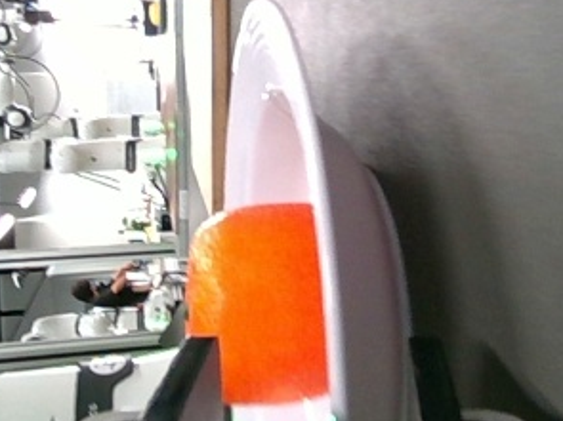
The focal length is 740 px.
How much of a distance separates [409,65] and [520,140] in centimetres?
6.5

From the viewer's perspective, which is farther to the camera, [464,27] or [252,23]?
[252,23]

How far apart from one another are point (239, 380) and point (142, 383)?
623 millimetres

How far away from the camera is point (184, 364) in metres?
0.152

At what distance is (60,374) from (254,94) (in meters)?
0.601

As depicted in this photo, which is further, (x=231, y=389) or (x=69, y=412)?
(x=69, y=412)

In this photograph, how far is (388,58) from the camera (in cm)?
21.7

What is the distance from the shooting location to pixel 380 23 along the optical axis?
223mm

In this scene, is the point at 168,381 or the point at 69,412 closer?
the point at 168,381

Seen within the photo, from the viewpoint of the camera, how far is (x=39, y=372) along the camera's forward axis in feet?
2.639

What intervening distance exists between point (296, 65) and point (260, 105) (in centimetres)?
10.3

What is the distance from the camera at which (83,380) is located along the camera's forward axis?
78.9cm

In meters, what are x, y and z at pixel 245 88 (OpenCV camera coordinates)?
(-0.014, -0.049, 0.296)

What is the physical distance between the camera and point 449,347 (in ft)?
0.609

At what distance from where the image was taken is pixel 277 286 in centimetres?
20.1

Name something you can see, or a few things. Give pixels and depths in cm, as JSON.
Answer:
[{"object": "orange", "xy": [260, 303], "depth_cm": 20.1}]

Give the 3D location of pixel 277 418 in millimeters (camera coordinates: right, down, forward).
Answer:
(-1, 82, 306)

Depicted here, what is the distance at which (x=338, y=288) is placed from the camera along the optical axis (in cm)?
15.9
